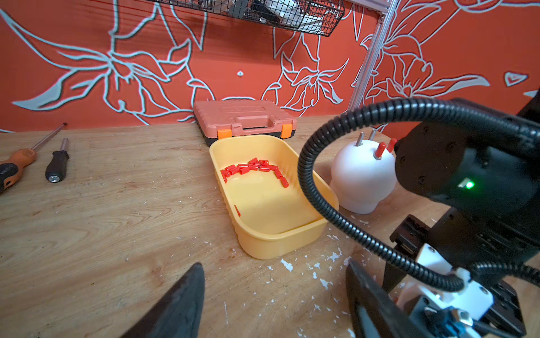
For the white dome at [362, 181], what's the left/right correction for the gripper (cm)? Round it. 16 cm to the right
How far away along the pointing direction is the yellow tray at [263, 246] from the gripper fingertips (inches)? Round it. about 4 in
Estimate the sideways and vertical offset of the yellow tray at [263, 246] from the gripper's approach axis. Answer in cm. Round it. 1 cm to the left; 11 cm down
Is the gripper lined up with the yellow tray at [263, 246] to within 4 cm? no
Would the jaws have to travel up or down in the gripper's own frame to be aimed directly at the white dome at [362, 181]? down
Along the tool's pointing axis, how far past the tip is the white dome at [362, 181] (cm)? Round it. about 22 cm
